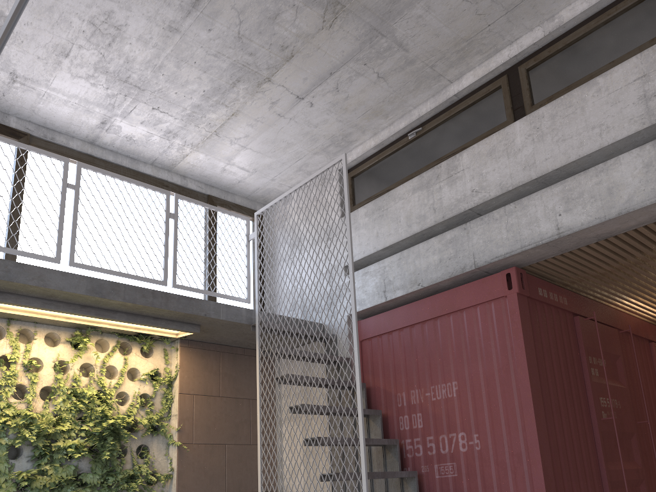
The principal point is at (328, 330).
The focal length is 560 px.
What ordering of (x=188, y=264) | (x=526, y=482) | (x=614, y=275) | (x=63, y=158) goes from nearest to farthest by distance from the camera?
(x=526, y=482), (x=63, y=158), (x=614, y=275), (x=188, y=264)

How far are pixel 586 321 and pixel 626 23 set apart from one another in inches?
98.4

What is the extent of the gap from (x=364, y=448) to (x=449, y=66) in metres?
3.49

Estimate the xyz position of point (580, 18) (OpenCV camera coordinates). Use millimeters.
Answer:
(2001, -2474, 4458)

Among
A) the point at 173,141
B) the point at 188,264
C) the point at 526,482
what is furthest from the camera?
the point at 188,264

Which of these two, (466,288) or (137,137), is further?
(137,137)

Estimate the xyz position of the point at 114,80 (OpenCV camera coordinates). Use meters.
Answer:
(-1.92, -2.25, 5.05)

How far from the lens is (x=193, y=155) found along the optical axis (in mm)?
6229

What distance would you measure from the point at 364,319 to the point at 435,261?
107cm

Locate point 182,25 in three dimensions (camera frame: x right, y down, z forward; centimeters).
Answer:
(-116, -244, 449)

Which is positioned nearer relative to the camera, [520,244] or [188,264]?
[520,244]

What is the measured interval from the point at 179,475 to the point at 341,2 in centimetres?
442

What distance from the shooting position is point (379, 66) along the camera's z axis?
198 inches

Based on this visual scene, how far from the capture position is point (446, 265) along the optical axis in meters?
5.03

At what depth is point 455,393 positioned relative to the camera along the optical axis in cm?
491

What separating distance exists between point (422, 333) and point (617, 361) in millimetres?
2099

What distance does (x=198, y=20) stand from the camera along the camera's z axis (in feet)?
14.6

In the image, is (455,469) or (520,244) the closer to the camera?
(520,244)

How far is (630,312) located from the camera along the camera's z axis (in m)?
6.35

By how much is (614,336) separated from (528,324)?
67.8 inches

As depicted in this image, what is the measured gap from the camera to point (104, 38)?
458 cm

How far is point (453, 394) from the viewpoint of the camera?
16.1 feet

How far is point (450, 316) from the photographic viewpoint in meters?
5.07
